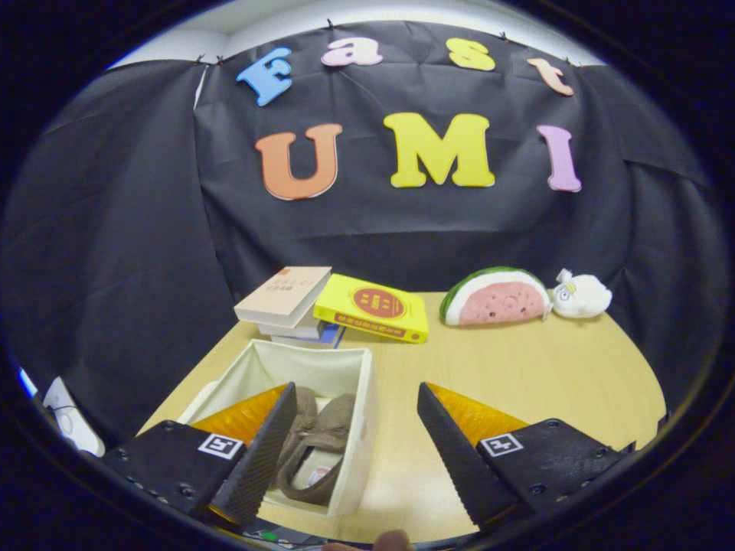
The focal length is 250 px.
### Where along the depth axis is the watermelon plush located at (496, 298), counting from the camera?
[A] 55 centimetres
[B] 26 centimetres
A

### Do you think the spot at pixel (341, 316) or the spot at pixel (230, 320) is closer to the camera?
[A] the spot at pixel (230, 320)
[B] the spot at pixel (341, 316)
B

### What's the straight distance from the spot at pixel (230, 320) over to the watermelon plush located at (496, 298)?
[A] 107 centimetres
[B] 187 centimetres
A

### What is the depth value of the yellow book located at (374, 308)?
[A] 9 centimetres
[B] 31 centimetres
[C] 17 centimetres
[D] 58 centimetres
D

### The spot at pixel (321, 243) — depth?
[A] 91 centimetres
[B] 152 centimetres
A

